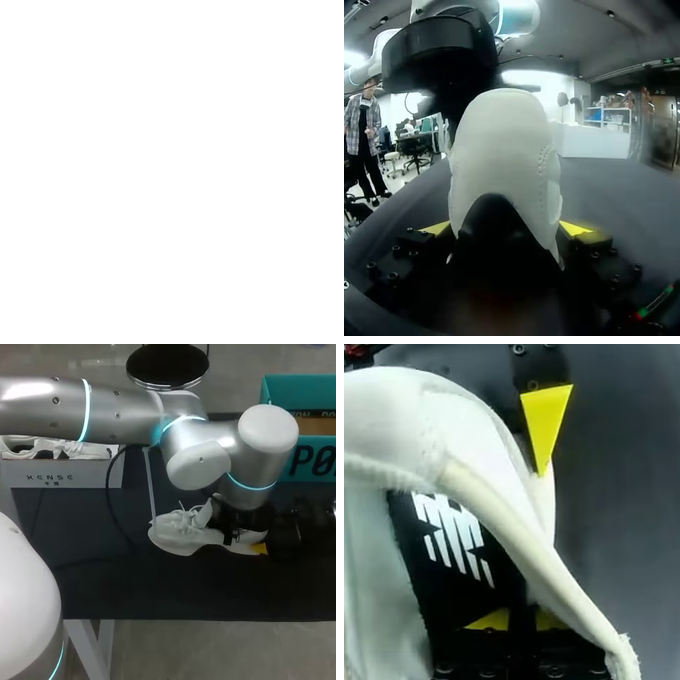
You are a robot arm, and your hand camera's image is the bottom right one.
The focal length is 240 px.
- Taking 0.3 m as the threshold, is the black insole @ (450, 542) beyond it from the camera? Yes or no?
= no
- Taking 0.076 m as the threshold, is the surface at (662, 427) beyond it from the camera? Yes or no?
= yes
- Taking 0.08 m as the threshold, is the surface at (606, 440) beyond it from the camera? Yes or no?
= yes
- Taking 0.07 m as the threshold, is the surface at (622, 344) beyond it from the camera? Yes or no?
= yes
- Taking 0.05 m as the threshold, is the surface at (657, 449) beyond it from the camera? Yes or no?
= yes
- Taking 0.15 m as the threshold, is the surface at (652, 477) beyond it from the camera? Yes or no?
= no
